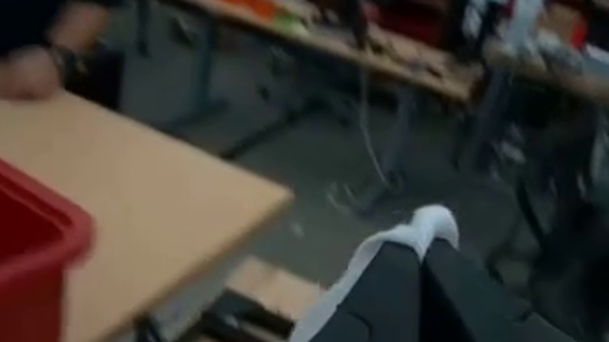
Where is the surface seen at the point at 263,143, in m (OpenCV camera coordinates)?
(-0.242, -0.173, 3.694)

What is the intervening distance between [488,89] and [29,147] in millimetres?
2523

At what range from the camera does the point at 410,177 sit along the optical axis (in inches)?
145.48

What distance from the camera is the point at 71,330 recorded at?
68.3 centimetres

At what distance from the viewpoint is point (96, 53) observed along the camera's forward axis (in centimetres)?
282.9

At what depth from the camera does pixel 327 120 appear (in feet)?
14.061

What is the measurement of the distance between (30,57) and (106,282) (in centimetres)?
67.2

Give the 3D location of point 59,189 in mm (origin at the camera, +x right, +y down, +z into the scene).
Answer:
(-381, 29, 957)

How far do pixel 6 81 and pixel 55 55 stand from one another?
11.6 cm

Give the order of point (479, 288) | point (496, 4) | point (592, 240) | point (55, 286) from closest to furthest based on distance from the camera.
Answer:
point (479, 288) → point (592, 240) → point (55, 286) → point (496, 4)

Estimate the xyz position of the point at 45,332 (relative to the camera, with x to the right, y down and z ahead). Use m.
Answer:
(-0.213, 0.135, 0.506)

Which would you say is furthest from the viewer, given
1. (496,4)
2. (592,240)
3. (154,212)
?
(496,4)

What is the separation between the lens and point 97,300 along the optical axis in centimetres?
73.9

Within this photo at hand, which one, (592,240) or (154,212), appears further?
(154,212)

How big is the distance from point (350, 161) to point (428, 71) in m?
0.916

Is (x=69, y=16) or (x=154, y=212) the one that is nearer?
(x=154, y=212)

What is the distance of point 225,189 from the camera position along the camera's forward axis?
1069 millimetres

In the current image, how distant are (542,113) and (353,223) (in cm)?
118.4

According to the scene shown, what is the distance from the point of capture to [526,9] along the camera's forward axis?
8.516ft

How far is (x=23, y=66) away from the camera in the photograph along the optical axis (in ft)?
4.016

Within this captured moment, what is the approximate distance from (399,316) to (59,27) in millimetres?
1471

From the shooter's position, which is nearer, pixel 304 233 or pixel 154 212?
pixel 154 212

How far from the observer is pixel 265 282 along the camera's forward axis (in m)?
0.877
